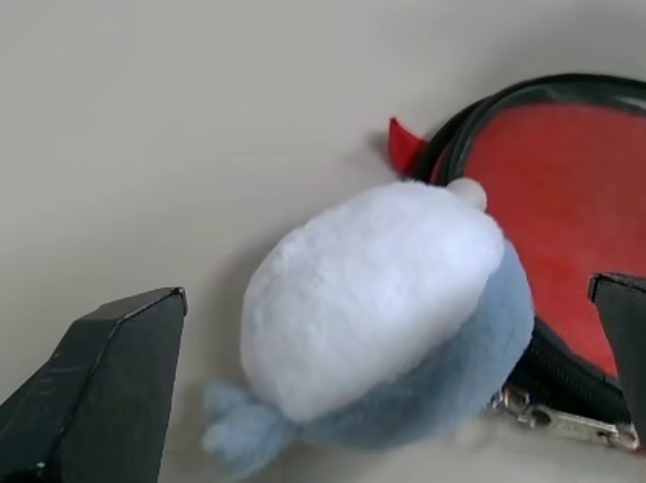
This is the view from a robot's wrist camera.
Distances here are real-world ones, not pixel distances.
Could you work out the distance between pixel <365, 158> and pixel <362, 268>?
Best guess: 116 millimeters.

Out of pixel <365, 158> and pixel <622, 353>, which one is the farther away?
Pixel <365, 158> sits farther back.

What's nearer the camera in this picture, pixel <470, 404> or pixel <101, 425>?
Should be pixel <101, 425>.

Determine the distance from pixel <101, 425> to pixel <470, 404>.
roughly 97 millimeters

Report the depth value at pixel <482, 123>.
Roughly 244 millimeters.

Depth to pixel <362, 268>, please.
I'd estimate 138 millimeters.

